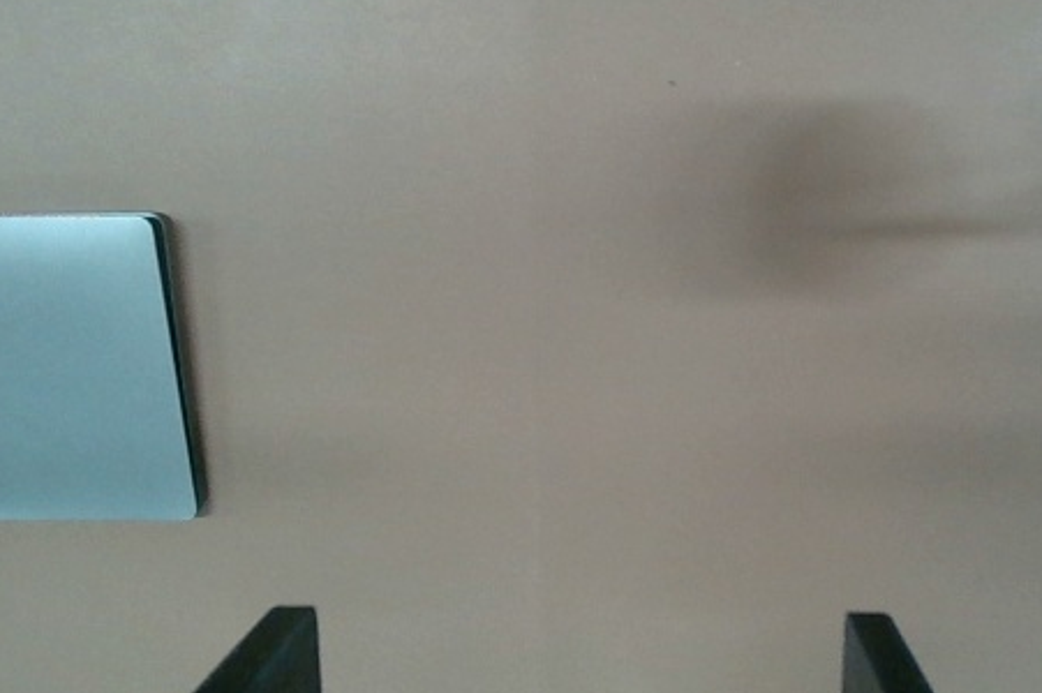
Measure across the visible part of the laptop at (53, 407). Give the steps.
Actual span ≈ 21.1 cm
Edges: (53, 215), (53, 518)
Span in pixels = 518 - 215 = 303 px
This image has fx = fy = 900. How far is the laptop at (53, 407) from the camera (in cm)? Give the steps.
Distance = focal length × actual span / span in pixels = 900 × 21.1 / 303 = 62.7 cm
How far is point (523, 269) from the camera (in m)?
0.580
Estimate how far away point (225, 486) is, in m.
0.616
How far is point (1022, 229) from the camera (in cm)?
56.7
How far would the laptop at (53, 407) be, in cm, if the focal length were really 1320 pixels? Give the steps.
Distance = focal length × actual span / span in pixels = 1320 × 21.1 / 303 = 91.9 cm
